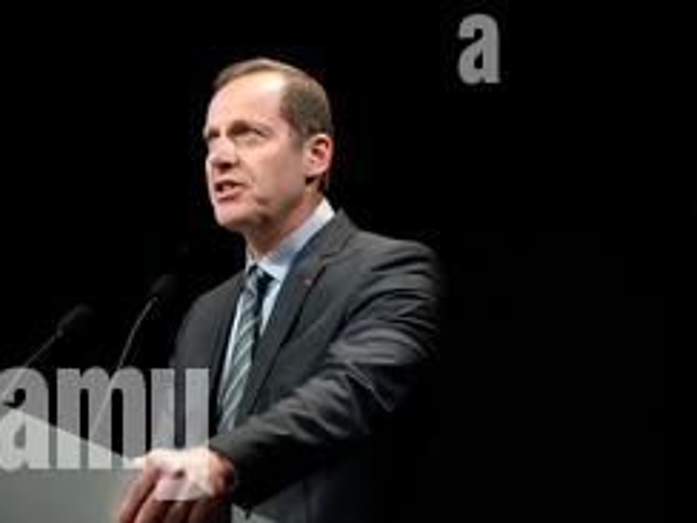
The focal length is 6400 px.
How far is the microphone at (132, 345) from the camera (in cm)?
613.8
